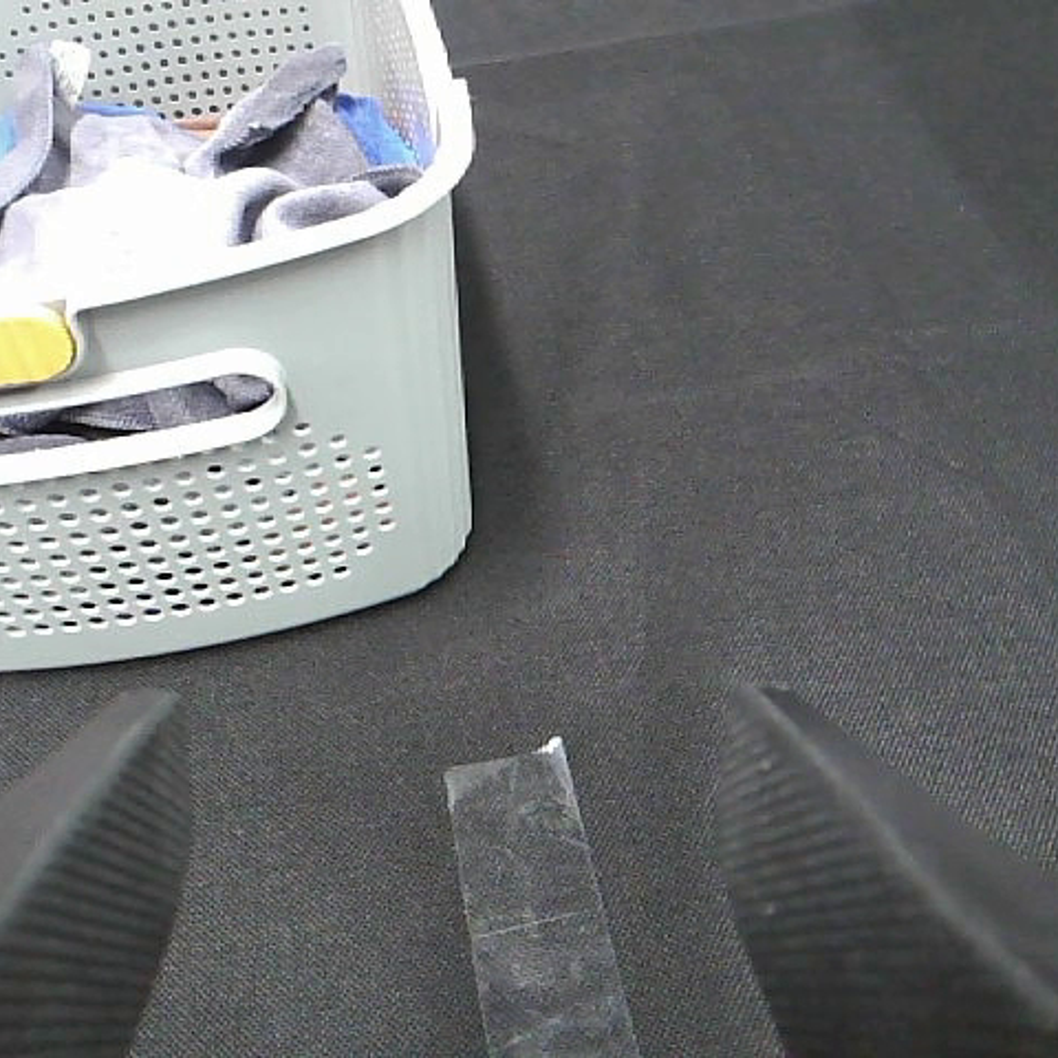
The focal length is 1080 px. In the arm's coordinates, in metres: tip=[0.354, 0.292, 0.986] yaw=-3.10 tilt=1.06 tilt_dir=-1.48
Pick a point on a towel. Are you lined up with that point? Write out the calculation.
Towel: pixel (148, 221)
Spot straight below the gripper: below the picture
Gap right in the picture ~ -0.125 m
Gap up in the picture ~ 0.295 m
Picture right, in the arm's axes = (cos(yaw), sin(yaw)) = (cos(-3.10), sin(-3.10)) = (-0.999, -0.042)
Picture up, in the arm's axes = (-sin(yaw), cos(yaw)) = (0.042, -0.999)
Move = gap right * picture right + gap up * picture up = -0.125 * (-0.999, -0.042) + 0.295 * (0.042, -0.999) = (0.137, -0.289) m
Goal = tip + move = (0.354, 0.292) + (0.137, -0.289) = (0.491, 0.003) m
Length of the move = sqrt(0.137**2 + (-0.289)**2) = 0.320 m
Lined up (within 0.02 m)? 0.320 >= 0.02, so no
